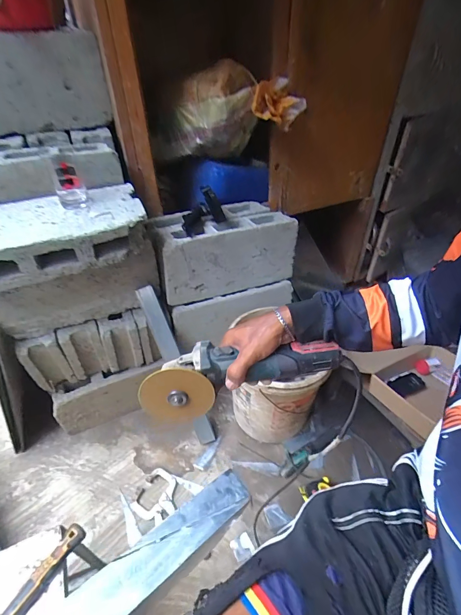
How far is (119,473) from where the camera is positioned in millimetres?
935

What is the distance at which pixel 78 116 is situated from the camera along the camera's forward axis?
788 millimetres

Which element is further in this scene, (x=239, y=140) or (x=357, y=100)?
(x=357, y=100)

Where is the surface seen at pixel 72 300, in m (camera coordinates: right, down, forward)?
(-0.402, -0.018, 0.806)

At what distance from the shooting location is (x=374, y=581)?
0.343 m

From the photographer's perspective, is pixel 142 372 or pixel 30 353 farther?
pixel 142 372

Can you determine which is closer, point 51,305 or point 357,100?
point 51,305

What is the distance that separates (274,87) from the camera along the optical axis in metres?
0.883

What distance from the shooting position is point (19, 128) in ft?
2.564

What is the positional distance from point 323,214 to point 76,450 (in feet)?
4.049

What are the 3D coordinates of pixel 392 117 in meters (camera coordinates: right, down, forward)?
(0.596, -0.696, 1.159)

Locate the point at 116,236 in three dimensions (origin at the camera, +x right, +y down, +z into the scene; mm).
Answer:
(-243, -152, 672)

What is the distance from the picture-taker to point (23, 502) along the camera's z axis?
0.869 metres

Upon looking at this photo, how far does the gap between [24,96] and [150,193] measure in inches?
13.38

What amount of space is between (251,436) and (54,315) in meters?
0.684

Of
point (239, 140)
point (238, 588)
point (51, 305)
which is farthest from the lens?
point (239, 140)

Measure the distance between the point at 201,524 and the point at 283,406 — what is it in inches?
18.14

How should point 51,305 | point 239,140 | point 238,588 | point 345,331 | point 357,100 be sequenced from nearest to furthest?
point 238,588 → point 345,331 → point 51,305 → point 239,140 → point 357,100

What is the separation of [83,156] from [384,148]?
1.088 meters

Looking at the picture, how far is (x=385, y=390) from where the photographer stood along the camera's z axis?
2.982ft

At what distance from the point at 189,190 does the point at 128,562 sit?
1.152 metres

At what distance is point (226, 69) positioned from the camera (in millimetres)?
890

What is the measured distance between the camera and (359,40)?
3.019 feet
